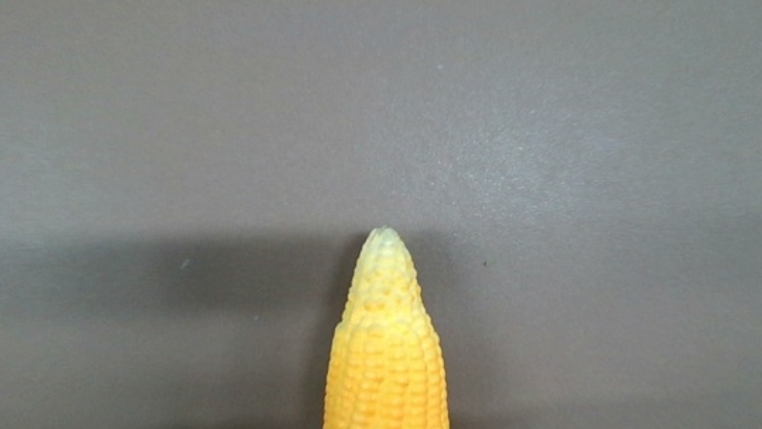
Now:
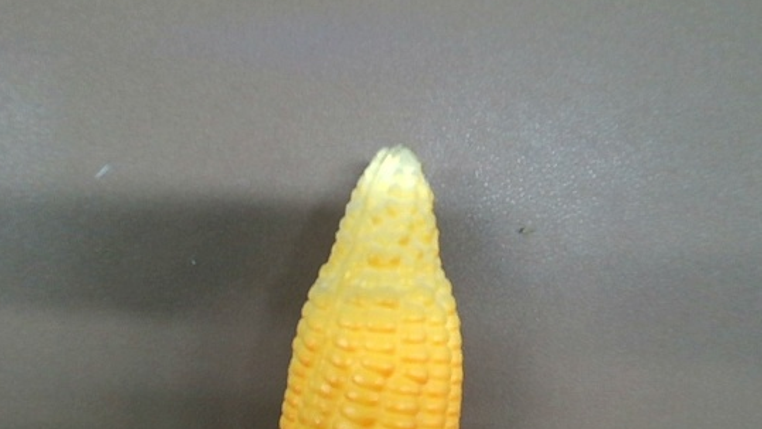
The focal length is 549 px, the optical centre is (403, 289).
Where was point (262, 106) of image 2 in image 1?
[290, 202]
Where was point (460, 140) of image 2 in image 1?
[432, 206]
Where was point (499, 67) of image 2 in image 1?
[453, 150]
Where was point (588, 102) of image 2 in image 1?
[520, 166]
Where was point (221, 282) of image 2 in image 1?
[276, 328]
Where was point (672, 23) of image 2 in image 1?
[572, 102]
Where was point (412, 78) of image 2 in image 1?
[392, 167]
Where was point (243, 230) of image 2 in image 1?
[288, 289]
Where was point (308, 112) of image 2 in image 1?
[323, 201]
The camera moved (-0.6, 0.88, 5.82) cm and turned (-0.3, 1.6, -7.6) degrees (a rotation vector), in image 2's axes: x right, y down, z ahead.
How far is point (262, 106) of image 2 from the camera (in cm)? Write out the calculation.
Same point in image 1: (290, 202)
Lens distortion: small
Corrected for the turn = (290, 202) rotated by (0.3, -1.6, 7.6) degrees = (287, 183)
Parallax in y = 183 - 106 = 77 px
Pixels from centre = 183 - 289 = -106 px
Depth = (focal length × move down - pixels from centre × move ahead) / parallax = (549 × 0.88 - (-106) × 5.82) / 77 = (483.12 - (-616.92)) / 77 = 1100.04 / 77 = 14.3 cm
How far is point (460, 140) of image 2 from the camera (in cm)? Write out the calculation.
Same point in image 1: (432, 206)
Lens distortion: small
Corrected for the turn = (432, 206) rotated by (0.3, -1.6, 7.6) degrees = (428, 207)
Parallax in y = 207 - 140 = 67 px
Pixels from centre = 207 - 289 = -82 px
Depth = (focal length × move down - pixels from centre × move ahead) / parallax = (549 × 0.88 - (-82) × 5.82) / 67 = (483.12 - (-477.24)) / 67 = 960.36 / 67 = 14.3 cm
